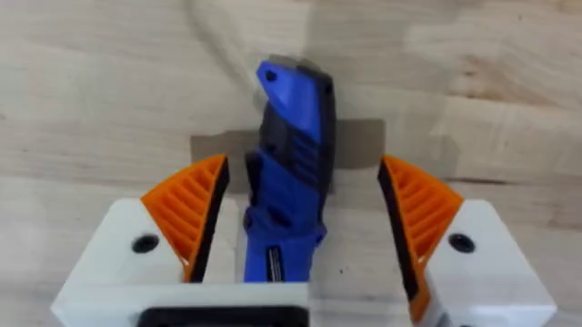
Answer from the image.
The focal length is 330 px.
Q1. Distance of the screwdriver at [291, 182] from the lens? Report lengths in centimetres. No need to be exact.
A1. around 21 centimetres

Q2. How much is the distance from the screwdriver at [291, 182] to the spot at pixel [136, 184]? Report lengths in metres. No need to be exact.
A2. around 0.12 metres

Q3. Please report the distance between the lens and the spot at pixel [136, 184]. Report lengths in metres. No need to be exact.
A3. around 0.24 metres

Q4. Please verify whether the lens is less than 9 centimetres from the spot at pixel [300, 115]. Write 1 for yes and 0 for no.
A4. 0

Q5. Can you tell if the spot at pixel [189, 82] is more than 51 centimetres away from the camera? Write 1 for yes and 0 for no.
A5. 0

